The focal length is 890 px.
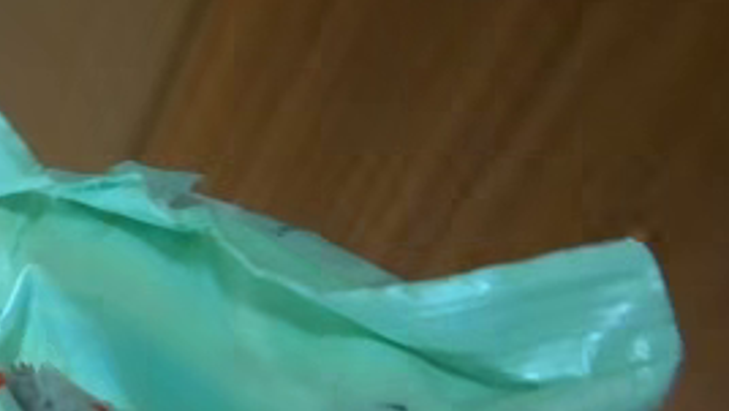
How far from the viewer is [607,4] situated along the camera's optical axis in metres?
0.26

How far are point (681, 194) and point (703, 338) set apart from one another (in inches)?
1.45

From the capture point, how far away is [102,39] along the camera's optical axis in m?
0.28

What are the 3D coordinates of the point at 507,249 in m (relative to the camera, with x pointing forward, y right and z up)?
(0.255, 0.039, -0.013)

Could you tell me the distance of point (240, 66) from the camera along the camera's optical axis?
306mm

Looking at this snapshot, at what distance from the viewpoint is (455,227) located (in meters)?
0.26

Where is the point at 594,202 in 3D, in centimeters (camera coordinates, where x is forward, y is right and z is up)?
(24.8, 6.0, 0.0)

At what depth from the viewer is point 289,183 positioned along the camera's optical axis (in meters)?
0.29

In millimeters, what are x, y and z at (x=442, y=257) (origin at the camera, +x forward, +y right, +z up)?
(263, 21, -16)

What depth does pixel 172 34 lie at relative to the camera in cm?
31.2

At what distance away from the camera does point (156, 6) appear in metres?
0.30

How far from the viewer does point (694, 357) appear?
230 mm

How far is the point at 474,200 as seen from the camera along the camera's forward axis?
0.26 metres

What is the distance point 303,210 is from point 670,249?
108 millimetres

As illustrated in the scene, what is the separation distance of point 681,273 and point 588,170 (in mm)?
36
